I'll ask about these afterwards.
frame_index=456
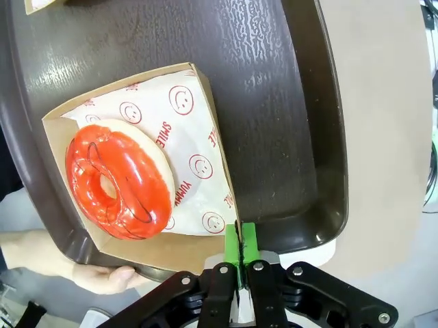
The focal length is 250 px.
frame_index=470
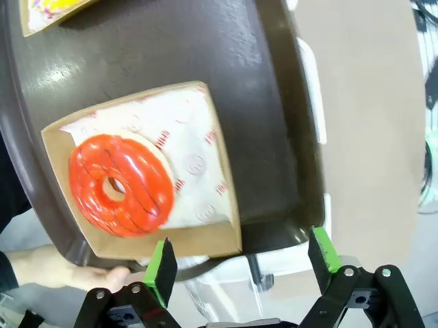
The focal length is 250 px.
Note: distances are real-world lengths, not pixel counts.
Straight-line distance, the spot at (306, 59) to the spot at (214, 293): 552 millimetres.
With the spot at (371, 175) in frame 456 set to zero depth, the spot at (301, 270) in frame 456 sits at -315 millimetres.
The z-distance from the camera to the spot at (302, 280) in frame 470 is 534 millimetres.
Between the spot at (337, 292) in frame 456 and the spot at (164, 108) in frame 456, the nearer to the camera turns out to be the spot at (337, 292) in frame 456.
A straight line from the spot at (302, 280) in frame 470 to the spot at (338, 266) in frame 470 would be 516 millimetres long.
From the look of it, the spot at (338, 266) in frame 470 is 97 millimetres from the camera.
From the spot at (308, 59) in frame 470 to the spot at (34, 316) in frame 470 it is 4568 millimetres.
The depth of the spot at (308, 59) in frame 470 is 333 millimetres.
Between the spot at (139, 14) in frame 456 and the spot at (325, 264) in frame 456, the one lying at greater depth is the spot at (325, 264) in frame 456.
